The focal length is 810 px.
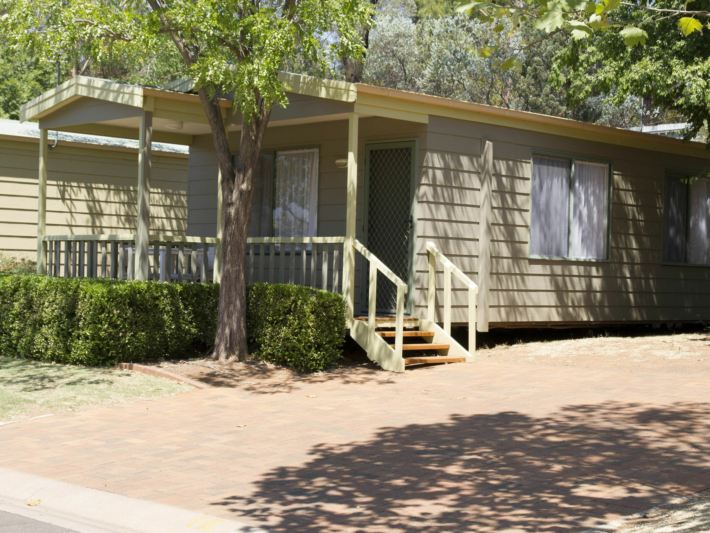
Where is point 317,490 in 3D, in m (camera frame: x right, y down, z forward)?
(-0.25, 1.49, 5.38)

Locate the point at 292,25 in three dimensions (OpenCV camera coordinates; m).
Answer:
(-0.72, -2.77, 9.32)

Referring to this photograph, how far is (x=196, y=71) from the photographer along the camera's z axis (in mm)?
9218

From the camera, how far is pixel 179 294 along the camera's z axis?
10.6 meters

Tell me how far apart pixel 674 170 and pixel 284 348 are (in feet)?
26.3

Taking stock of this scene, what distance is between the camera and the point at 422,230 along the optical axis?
36.2 ft

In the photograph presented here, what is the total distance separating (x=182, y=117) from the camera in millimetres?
11329

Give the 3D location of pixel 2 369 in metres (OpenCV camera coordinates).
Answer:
(-4.39, 1.28, 10.12)

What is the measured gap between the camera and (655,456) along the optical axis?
5.92 m

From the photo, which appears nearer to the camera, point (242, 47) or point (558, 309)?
point (242, 47)

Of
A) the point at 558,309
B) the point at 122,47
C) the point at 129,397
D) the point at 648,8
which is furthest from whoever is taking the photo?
the point at 558,309

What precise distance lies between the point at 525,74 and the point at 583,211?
15.4 metres

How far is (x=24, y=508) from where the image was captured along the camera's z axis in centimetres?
521

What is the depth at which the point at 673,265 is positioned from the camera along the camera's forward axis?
14089 millimetres

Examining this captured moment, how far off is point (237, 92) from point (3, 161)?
7246 mm

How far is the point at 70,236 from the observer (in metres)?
12.3

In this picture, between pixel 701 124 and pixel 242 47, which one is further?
pixel 701 124

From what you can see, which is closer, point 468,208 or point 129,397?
point 129,397

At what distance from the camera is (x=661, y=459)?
5816 mm

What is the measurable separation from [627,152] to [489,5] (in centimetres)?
940

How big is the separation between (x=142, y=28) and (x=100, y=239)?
3.49 meters

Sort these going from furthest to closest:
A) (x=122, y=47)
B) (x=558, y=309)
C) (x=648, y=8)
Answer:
(x=558, y=309) > (x=122, y=47) > (x=648, y=8)

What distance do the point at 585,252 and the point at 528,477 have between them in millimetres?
7950
